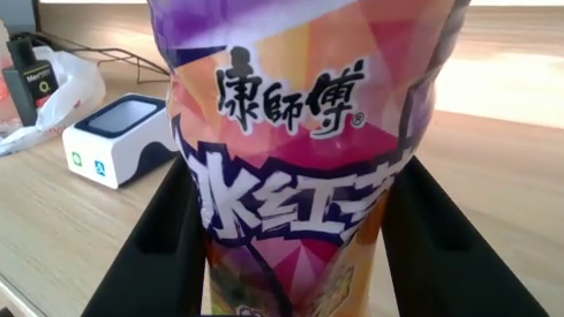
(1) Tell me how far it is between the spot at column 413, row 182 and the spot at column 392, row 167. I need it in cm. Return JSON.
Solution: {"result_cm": 2.2}
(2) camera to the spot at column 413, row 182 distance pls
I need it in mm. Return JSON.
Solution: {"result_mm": 101}
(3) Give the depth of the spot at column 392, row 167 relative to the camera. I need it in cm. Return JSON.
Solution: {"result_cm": 8.2}
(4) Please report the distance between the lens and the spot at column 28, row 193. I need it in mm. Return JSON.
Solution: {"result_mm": 428}
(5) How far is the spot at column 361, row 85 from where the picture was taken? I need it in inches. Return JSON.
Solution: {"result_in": 2.6}
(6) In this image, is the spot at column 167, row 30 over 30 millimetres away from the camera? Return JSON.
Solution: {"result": true}
